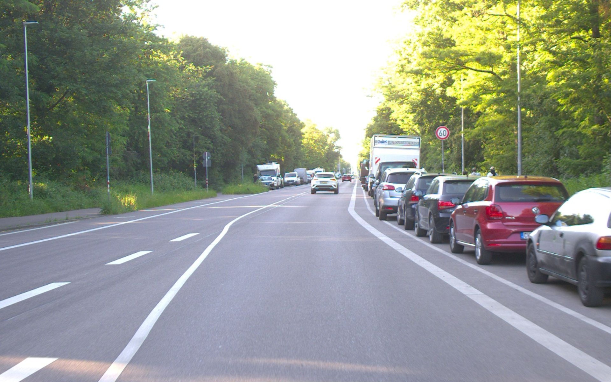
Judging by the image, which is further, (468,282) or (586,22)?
(586,22)

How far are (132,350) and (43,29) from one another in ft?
164

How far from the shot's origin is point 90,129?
198 ft

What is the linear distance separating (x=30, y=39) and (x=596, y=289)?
47.6m

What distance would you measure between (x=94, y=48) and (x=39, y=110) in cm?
444

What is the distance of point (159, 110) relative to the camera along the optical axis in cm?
7913

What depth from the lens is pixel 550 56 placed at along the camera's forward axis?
45359mm

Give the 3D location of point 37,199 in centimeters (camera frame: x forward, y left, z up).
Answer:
(4664, 1139, -53)

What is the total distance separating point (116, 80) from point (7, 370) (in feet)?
166

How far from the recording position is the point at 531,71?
46.0 m

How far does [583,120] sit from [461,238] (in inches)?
983

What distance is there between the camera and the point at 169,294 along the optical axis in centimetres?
1350

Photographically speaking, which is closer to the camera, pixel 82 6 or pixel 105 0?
pixel 82 6

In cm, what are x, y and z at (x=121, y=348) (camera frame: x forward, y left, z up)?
(944, 158, -139)

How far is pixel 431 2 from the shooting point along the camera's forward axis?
74632 mm

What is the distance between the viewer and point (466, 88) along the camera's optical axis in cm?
6838

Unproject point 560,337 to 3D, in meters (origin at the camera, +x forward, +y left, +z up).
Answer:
(10.12, -2.39, -1.38)

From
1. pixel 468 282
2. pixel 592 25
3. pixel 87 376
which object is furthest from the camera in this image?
pixel 592 25

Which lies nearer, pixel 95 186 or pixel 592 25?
pixel 592 25

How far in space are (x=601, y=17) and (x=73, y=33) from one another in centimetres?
2881

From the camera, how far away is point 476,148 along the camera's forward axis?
71652 mm

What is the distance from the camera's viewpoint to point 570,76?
37.3 m

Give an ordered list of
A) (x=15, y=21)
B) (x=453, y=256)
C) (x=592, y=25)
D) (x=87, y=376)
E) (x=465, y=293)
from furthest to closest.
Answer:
(x=15, y=21)
(x=592, y=25)
(x=453, y=256)
(x=465, y=293)
(x=87, y=376)
